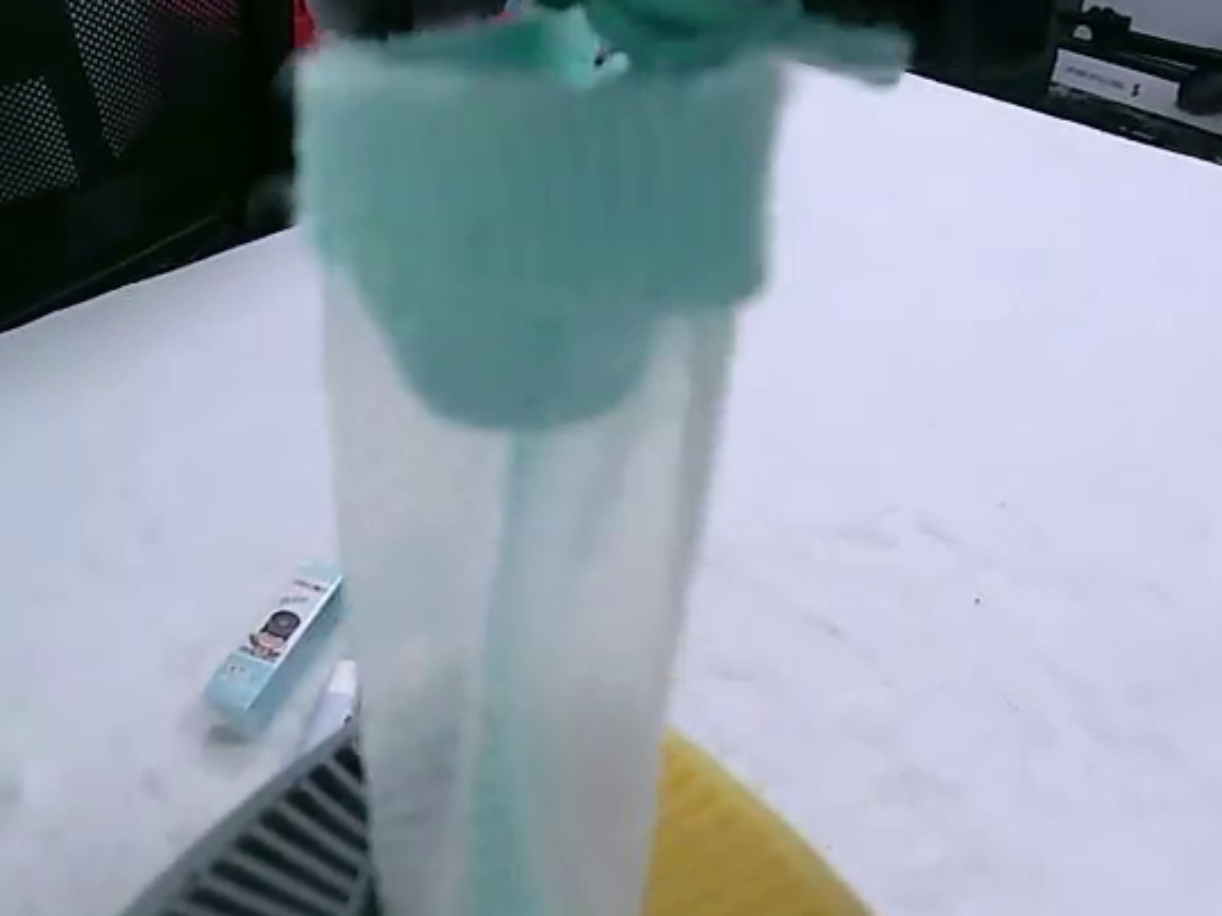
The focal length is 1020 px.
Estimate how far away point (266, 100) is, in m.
0.659
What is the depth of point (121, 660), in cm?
30.1
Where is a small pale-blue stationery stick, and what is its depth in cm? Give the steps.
Pixel: (279, 649)
Edges: (255, 629), (305, 669)
Span in the image = √((305 − 255)² + (669 − 629)²) = 64 px
Physical span ≈ 1.8 cm
Depth = focal length × physical span / span in the image = 1020 × 1.8 / 64 = 28.7 cm
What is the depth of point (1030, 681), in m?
0.298
